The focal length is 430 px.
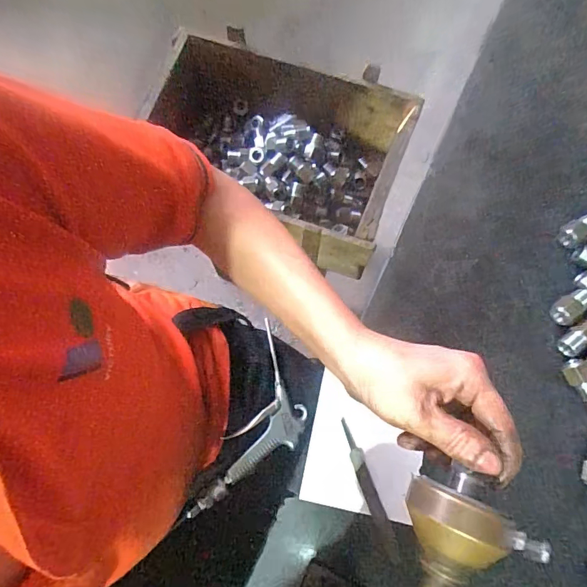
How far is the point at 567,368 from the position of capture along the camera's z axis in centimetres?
42.9

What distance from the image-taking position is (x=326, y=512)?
409mm

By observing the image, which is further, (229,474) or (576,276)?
(229,474)

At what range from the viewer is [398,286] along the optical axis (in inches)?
18.46

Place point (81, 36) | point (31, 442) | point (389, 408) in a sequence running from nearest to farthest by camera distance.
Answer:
1. point (31, 442)
2. point (389, 408)
3. point (81, 36)

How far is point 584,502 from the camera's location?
40.8 centimetres

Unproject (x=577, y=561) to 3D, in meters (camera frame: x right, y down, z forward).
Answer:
(0.263, 0.247, 0.395)

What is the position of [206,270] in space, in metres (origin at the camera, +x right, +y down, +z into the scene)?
(-0.216, -0.058, 1.063)

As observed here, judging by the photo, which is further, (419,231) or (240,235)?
(419,231)

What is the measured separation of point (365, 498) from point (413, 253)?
10.12 inches

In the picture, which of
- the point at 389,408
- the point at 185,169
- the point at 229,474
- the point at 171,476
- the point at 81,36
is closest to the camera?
the point at 389,408

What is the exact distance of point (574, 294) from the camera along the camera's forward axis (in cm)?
44.3

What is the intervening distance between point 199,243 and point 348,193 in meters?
0.370

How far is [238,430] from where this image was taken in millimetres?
526

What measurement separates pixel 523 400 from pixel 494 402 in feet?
0.693

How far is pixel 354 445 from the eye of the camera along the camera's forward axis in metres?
0.423

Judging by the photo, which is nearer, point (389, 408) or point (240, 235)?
point (389, 408)

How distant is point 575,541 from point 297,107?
64.5 centimetres

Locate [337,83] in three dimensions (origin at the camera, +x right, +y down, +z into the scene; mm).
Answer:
(63, -300, 610)

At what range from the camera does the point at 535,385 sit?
0.434 meters

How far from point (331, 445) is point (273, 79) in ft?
1.704

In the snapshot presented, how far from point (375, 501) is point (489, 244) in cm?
29.3

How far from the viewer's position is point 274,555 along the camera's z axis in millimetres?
403
